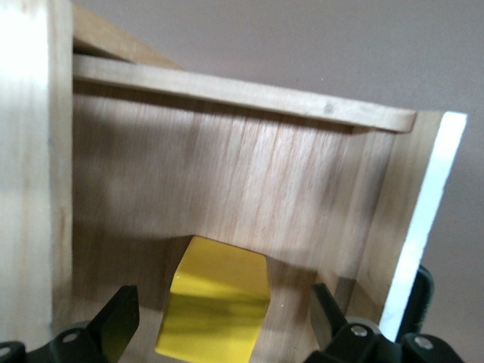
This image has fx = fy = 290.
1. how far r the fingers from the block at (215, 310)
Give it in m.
0.023 metres
